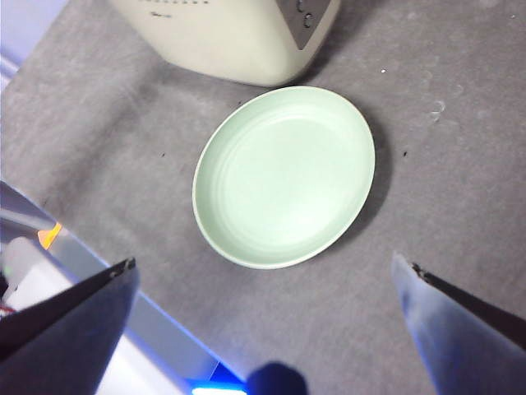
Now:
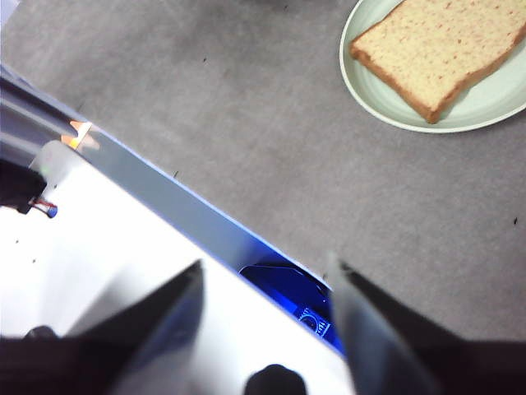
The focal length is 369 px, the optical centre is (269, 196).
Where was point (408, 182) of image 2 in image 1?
[360, 291]
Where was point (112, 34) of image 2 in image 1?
[79, 129]
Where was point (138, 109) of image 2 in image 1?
[98, 206]
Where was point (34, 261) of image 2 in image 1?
out of view
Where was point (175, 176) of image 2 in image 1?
hidden
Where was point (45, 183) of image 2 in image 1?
[7, 286]
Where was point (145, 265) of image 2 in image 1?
hidden
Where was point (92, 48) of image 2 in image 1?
[60, 143]
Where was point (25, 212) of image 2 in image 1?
out of view
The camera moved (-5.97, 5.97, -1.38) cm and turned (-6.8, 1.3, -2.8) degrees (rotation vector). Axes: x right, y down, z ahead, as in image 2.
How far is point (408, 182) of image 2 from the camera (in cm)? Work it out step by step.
Same point in image 1: (360, 291)
Lens distortion: small
Corrected for the turn = (360, 291) rotated by (6.8, -1.3, 2.8) degrees = (346, 249)
Parallax in y = 249 - 182 = 67 px
Pixels from centre = 249 - 196 = 53 px
Depth = (focal length · move down - pixels from centre · move ahead) / parallax = (369 · 5.97 - 53 · (-1.38)) / 67 = (2202.93 - (-73.14)) / 67 = 2276.07 / 67 = 34.0 cm
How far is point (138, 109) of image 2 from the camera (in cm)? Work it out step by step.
Same point in image 1: (98, 206)
Lens distortion: small
Corrected for the turn = (98, 206) rotated by (6.8, -1.3, 2.8) degrees = (88, 153)
Parallax in x = 88 - 138 = -50 px
Pixels from centre = 88 - 269 = -181 px
Depth = (focal length · move right - pixels from centre · move ahead) / parallax = (369 · (-5.97) - (-181) · (-1.38)) / (-50) = (-2202.93 - 249.78) / (-50) = -2452.71 / (-50) = 49.1 cm
